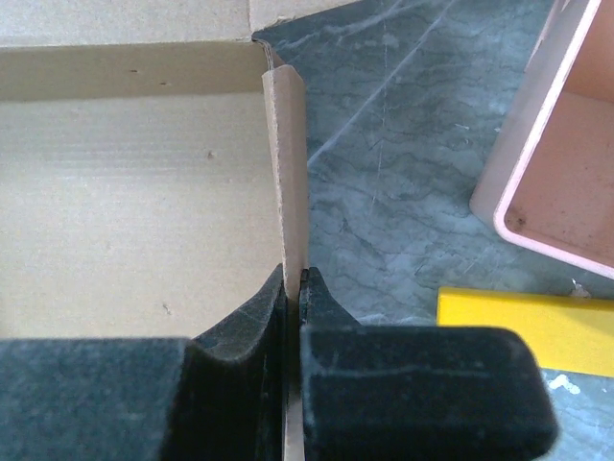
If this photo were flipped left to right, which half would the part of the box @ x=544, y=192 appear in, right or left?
left
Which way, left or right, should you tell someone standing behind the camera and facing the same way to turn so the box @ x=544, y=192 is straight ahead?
right
